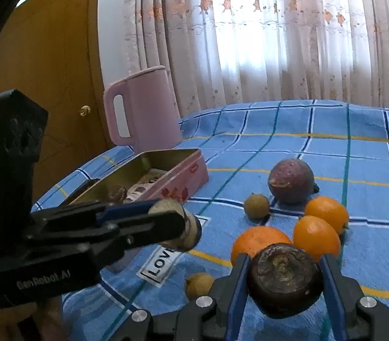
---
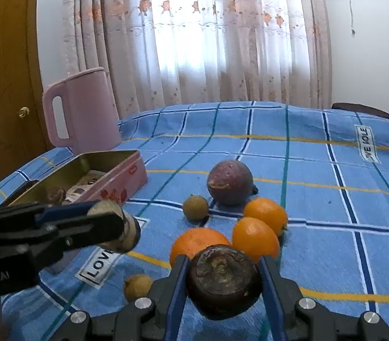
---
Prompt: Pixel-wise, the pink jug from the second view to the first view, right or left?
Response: right

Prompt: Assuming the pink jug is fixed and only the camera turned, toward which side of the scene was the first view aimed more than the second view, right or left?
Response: left

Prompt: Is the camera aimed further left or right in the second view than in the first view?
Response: right

